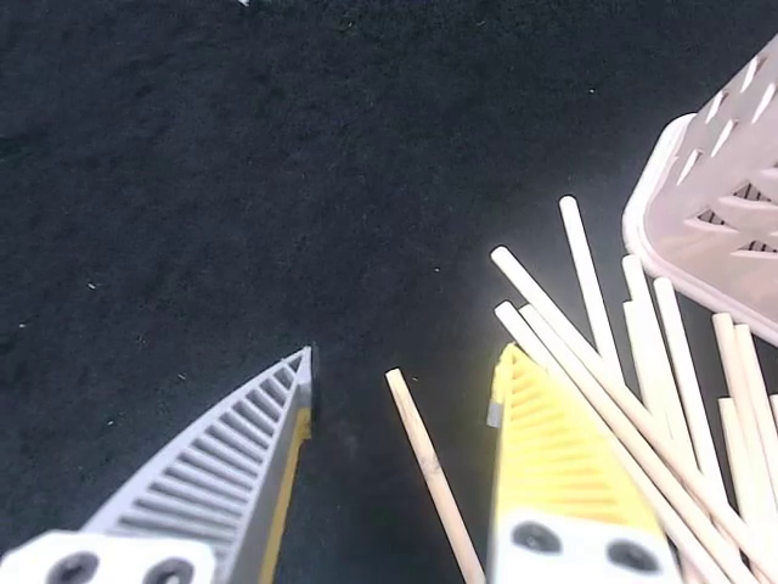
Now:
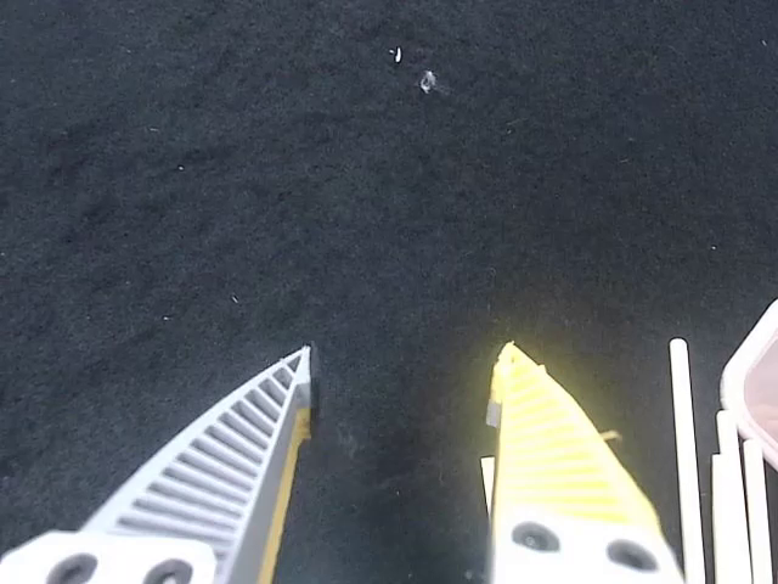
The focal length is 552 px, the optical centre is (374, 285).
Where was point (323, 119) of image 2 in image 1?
[144, 68]
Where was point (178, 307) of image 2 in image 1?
[31, 310]
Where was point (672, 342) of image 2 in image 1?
[562, 202]
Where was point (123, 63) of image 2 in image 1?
out of view
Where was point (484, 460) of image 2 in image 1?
[392, 373]
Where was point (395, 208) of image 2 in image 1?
[244, 143]
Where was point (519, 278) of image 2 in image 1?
[392, 180]
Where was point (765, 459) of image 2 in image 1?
[677, 292]
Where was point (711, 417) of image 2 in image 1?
[615, 266]
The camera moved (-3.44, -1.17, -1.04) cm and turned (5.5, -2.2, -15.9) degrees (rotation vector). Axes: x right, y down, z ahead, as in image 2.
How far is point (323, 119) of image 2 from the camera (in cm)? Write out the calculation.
Match in image 1: (144, 68)
Lens distortion: small
Without the rotation = (144, 68) rotated by (-5.5, 2.2, 15.9) degrees = (233, 80)
Disparity in x = 233 - 323 = -90 px
Pixels from centre = 233 - 374 = -141 px
Depth = (focal length × move right - pixels from centre × move ahead) / disparity = (552 × (-3.44) - (-141) × (-1.04)) / (-90) = (-1898.88 - 146.64) / (-90) = -2045.52 / (-90) = 22.7 cm
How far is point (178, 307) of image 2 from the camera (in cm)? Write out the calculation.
Match in image 1: (31, 310)
Lens distortion: small
Without the rotation = (31, 310) rotated by (-5.5, 2.2, 15.9) degrees = (58, 271)
Disparity in x = 58 - 178 = -120 px
Pixels from centre = 58 - 374 = -316 px
Depth = (focal length × move right - pixels from centre × move ahead) / disparity = (552 × (-3.44) - (-316) × (-1.04)) / (-120) = (-1898.88 - 328.64) / (-120) = -2227.52 / (-120) = 18.6 cm
